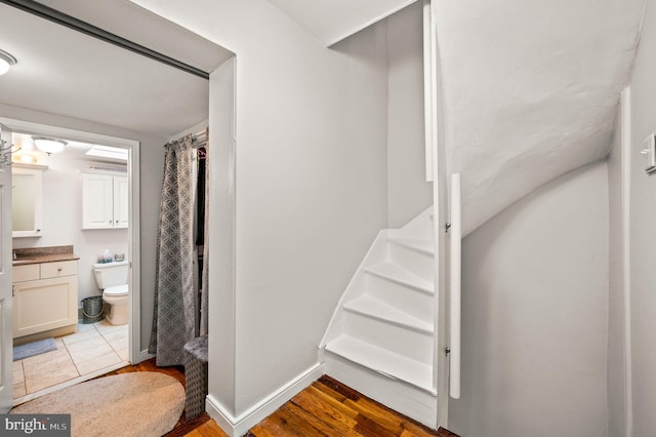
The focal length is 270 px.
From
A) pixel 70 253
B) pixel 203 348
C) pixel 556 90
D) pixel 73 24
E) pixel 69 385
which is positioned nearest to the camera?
pixel 73 24

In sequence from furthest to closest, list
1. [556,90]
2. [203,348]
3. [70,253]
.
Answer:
[70,253], [203,348], [556,90]

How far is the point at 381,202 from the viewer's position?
2279 millimetres

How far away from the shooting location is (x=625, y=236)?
1.37 m

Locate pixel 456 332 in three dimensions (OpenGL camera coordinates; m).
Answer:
(0.60, -0.54, -1.28)

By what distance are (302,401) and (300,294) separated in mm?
553

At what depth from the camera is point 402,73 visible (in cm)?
230

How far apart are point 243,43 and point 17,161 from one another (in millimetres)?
3982

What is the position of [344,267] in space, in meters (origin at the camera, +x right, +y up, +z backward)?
(0.12, -0.33, -1.86)

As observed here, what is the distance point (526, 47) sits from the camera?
1178 mm

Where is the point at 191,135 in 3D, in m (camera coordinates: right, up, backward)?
(-1.27, 0.76, -2.53)

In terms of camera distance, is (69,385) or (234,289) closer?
(234,289)

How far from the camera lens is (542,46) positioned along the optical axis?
116cm

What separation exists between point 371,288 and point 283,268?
2.64ft

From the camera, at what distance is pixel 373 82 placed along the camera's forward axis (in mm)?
2150

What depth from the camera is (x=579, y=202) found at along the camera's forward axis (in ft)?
5.92

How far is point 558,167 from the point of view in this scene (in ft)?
5.73

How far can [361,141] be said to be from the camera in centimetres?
200

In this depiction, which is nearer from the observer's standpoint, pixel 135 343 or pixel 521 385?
pixel 521 385

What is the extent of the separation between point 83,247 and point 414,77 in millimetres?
4825

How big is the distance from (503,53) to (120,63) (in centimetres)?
205

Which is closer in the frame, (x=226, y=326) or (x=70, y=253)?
(x=226, y=326)

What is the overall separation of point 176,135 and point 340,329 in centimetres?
249
